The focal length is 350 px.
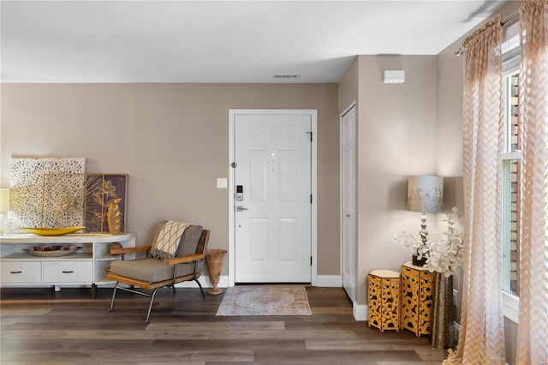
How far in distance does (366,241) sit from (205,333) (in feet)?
5.28

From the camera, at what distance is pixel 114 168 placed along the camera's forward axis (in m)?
4.20

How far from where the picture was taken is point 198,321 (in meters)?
3.20

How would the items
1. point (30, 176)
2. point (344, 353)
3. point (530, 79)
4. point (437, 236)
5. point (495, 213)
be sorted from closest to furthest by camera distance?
1. point (530, 79)
2. point (495, 213)
3. point (344, 353)
4. point (437, 236)
5. point (30, 176)

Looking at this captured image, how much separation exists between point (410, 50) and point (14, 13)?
3062mm

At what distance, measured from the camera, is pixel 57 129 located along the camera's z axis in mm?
4188

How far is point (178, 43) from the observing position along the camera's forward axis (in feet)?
9.71

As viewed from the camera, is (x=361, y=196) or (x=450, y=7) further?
(x=361, y=196)

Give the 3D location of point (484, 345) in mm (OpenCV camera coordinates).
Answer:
(1336, 1037, 2246)

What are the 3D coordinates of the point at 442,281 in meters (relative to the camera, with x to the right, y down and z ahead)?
(1.28, 0.75, 2.69)

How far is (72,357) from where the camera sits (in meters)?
2.57

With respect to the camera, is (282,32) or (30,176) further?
(30,176)

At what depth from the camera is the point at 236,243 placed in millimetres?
4227

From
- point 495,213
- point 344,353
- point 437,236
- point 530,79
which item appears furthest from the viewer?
point 437,236

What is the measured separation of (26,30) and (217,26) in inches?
58.1

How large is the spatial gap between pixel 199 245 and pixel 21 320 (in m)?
1.71

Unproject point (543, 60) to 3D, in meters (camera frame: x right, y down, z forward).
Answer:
(1.37, -0.62, 1.80)

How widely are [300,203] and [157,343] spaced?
216 cm

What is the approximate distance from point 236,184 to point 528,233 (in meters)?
2.97

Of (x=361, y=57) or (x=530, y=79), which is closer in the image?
(x=530, y=79)

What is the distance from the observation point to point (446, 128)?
3.01m

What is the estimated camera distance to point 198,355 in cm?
259

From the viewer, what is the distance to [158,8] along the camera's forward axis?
7.75ft
